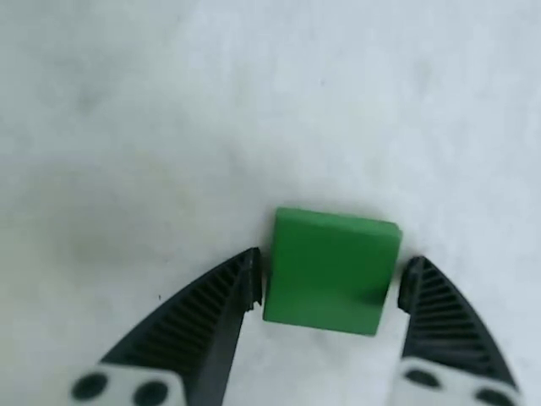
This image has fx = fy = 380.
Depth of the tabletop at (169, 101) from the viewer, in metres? 0.107 m
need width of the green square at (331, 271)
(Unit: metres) 0.036 m
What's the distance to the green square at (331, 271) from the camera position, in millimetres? 114 mm
